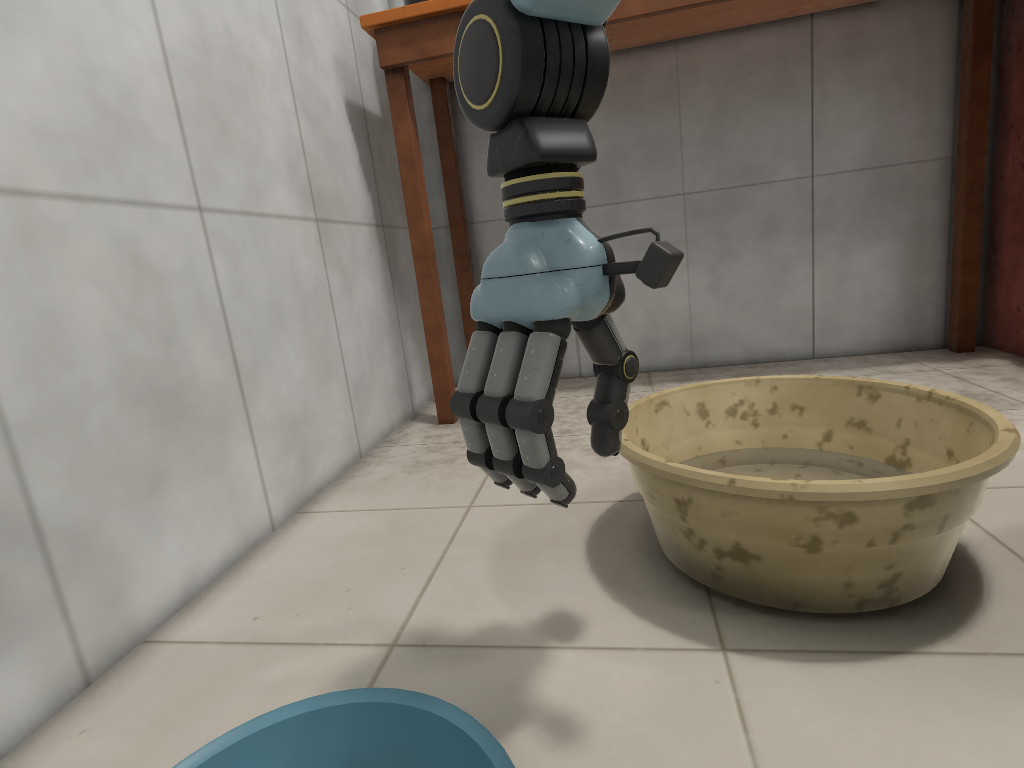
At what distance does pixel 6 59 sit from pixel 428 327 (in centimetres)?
78.7

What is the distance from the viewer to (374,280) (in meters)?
1.225

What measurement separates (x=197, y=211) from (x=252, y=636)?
51.6 centimetres

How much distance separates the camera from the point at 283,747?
362mm

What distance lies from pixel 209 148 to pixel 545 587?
2.304 ft

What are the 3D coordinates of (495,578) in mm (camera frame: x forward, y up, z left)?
(628, -217, 18)

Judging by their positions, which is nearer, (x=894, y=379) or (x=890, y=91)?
(x=894, y=379)

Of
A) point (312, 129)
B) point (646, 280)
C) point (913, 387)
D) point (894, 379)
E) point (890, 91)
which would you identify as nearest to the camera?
point (646, 280)

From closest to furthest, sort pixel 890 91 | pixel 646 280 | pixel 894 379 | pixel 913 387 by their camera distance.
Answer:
1. pixel 646 280
2. pixel 913 387
3. pixel 894 379
4. pixel 890 91

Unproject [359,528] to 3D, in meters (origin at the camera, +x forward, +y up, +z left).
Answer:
(0.796, -0.204, 0.215)

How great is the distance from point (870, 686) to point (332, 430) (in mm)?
838

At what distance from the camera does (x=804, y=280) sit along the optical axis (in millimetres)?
1415

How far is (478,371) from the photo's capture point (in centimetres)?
40.5

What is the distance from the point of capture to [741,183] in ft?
4.555

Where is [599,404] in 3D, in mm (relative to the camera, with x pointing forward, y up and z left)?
(473, -17, -73)

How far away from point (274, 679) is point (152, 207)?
1.734 ft

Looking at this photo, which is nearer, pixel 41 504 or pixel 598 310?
pixel 598 310

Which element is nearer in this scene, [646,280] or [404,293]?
[646,280]

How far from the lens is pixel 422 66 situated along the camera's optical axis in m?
1.311

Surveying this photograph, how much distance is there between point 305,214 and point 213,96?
0.766 ft

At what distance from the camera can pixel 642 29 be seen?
4.102 feet

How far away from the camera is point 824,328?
143.3 cm

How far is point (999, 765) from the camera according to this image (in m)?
0.351
